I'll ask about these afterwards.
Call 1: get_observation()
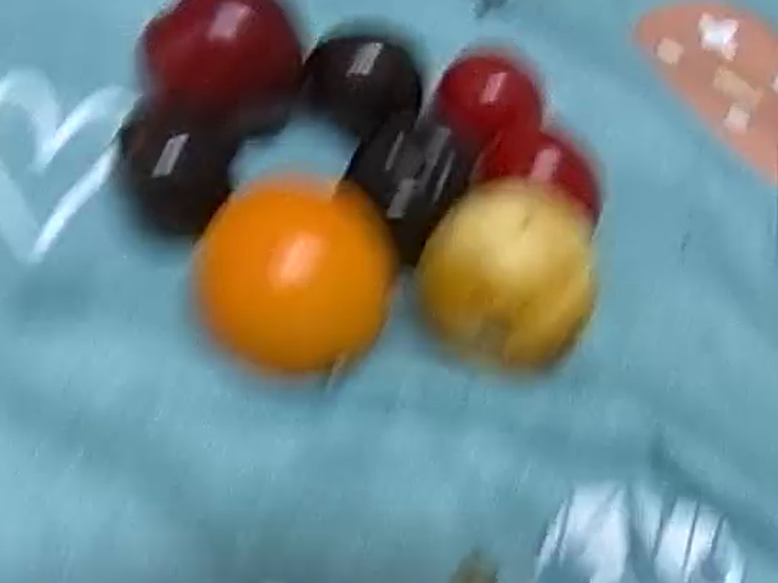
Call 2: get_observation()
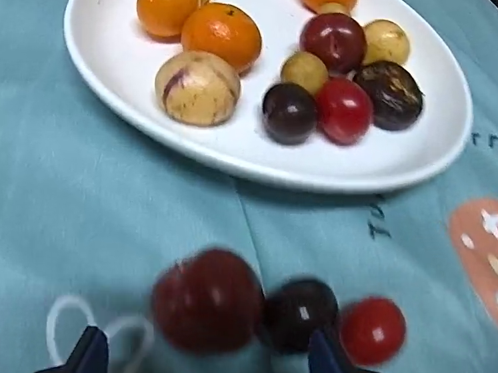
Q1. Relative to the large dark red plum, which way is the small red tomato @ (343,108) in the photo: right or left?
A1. right

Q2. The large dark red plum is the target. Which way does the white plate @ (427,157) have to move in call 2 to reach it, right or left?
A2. left

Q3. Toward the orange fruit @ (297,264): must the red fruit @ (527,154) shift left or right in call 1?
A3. left

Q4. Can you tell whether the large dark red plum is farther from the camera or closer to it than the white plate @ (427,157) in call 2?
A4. closer

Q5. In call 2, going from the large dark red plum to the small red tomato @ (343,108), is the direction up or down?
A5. up

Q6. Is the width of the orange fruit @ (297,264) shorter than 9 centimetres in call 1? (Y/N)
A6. Y

